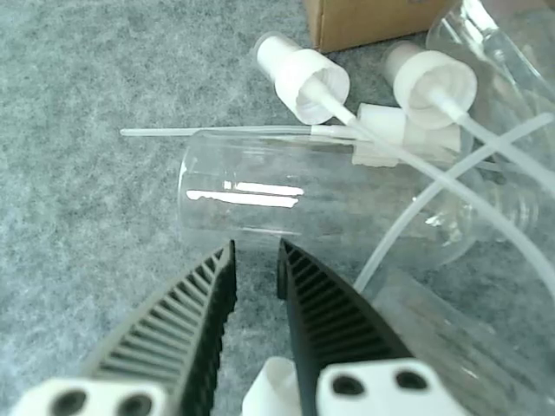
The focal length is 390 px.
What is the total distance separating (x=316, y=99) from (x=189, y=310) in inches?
3.00

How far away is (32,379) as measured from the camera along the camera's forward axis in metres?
0.145

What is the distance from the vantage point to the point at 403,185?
0.136 meters

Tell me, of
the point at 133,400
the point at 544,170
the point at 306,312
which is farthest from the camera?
the point at 544,170

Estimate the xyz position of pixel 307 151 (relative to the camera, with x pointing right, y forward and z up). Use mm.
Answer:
(11, 146, 23)

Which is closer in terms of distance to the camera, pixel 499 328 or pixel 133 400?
pixel 133 400

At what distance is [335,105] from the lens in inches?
4.98

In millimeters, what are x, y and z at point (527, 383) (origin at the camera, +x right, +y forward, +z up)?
(82, 127, -56)

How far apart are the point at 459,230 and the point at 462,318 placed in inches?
1.16

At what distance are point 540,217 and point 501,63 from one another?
0.058 m

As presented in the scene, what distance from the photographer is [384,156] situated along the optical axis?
137mm

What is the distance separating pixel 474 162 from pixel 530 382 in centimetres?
7.5

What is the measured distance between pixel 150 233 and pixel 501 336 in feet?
0.425

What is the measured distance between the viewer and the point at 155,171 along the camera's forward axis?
156 mm

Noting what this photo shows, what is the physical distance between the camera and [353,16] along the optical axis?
0.138 m

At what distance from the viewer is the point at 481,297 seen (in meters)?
0.134

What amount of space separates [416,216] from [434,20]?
0.076m

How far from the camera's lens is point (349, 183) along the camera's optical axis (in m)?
0.141

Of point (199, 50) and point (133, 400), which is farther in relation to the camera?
point (199, 50)

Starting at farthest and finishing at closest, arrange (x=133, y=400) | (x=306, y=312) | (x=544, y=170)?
(x=544, y=170)
(x=306, y=312)
(x=133, y=400)

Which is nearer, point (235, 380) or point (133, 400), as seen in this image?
point (133, 400)

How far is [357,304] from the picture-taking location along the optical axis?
101 millimetres

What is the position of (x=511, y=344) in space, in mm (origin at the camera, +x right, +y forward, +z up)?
(78, 130, -44)
